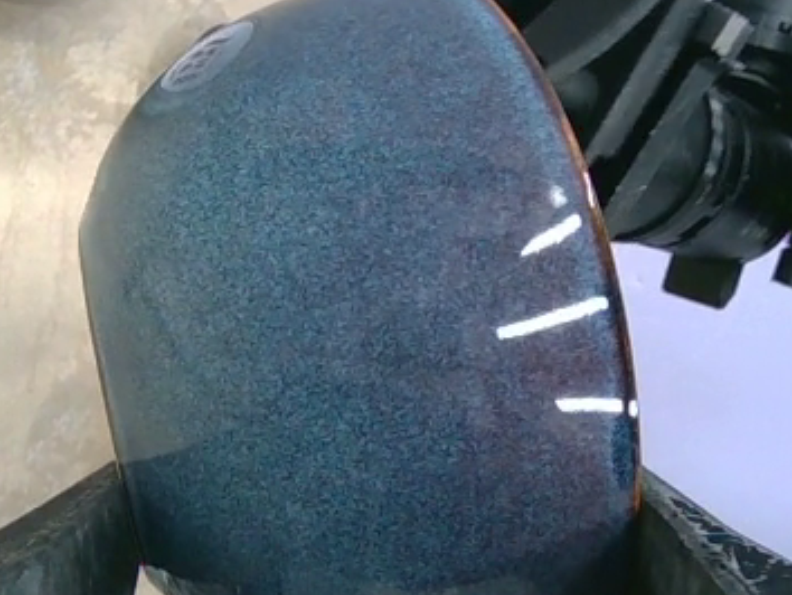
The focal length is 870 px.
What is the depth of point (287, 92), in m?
0.125
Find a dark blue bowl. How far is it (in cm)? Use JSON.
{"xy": [345, 256], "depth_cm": 11.3}
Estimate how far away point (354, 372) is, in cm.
11.2
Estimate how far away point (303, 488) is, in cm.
11.5
